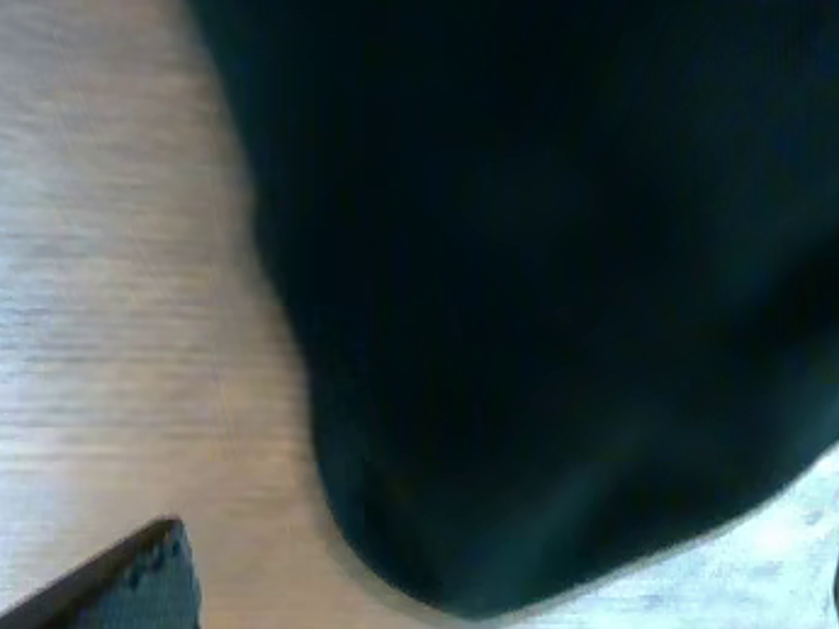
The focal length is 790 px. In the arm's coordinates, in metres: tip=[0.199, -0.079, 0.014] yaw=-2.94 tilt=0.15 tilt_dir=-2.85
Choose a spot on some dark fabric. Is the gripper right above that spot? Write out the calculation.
Dark fabric: at (772, 139)
Spot straight below the gripper: (492, 434)
Gap right in the image ≈ 0.037 m
Gap up in the image ≈ 0.043 m
Image right, in the arm's axes = (cos(yaw), sin(yaw)) = (cos(-2.94), sin(-2.94)) = (-0.980, -0.200)
Image up, in the arm's axes = (-sin(yaw), cos(yaw)) = (0.200, -0.980)
Move = gap right * image right + gap up * image up = 0.037 * (-0.980, -0.200) + 0.043 * (0.200, -0.980) = (-0.028, -0.050) m
New position = tip + move = (0.199, -0.079) + (-0.028, -0.050) = (0.171, -0.129) m
Distance to move = sqrt((-0.028)^2 + (-0.050)^2) = 0.057 m
Lined up (within 0.02 m)? 0.057 >= 0.02, so no
